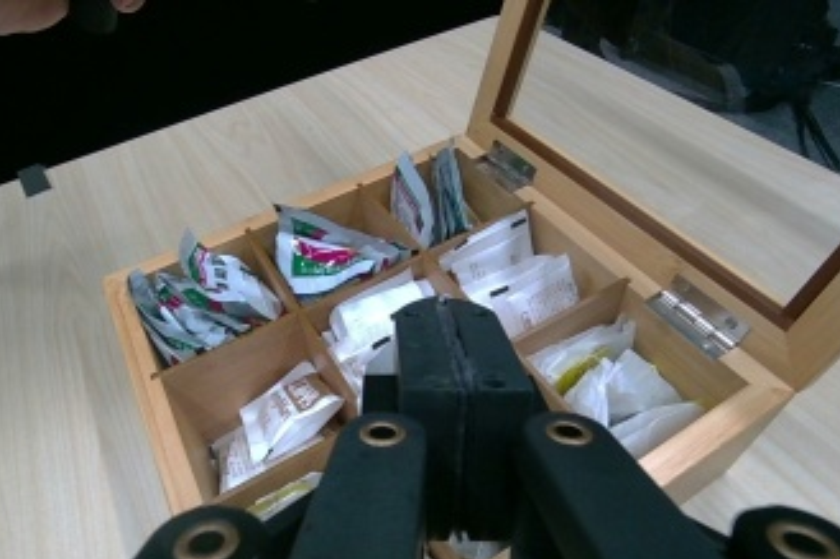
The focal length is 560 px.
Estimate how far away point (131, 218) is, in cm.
44.1
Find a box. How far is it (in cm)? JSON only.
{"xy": [744, 330], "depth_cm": 23.0}
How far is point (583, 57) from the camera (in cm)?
27.5
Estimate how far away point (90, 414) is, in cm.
32.2
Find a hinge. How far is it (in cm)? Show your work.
Position in the image: (688, 310)
Edges: (662, 291), (736, 346)
Span in the image = sqrt((736 - 662)^2 + (346 - 291)^2) = 92 px
Real span ≈ 3.8 cm
Distance = focal length * real span / span in the image = 560 * 3.8 / 92 = 23.1 cm
